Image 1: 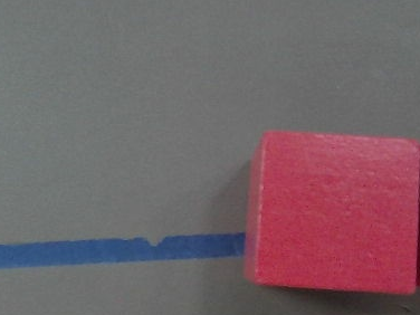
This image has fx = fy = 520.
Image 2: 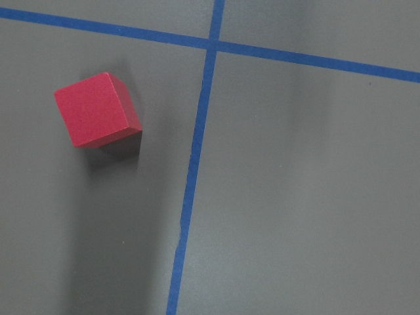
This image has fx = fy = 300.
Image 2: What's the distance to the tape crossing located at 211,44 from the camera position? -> 301 mm.
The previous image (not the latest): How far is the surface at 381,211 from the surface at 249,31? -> 100 mm.
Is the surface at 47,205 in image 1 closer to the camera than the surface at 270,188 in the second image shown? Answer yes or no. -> Yes.
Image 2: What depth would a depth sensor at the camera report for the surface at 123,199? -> 307 mm.
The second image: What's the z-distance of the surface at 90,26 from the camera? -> 299 mm.
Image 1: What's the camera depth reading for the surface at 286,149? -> 168 mm.
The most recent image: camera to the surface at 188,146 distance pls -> 306 mm.
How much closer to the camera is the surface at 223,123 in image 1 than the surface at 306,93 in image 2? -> 85 mm.
